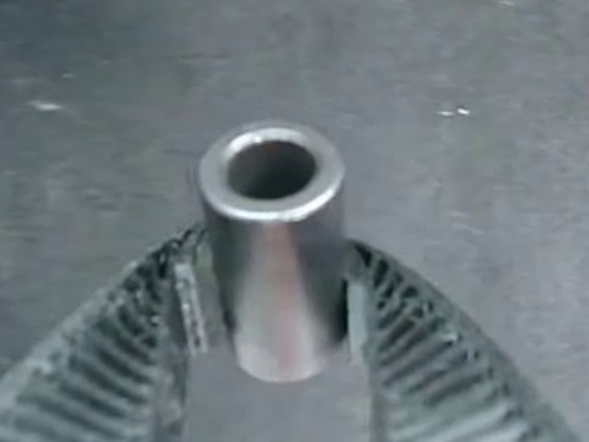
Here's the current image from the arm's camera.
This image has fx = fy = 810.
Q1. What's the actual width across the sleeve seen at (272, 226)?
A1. About 18 millimeters.

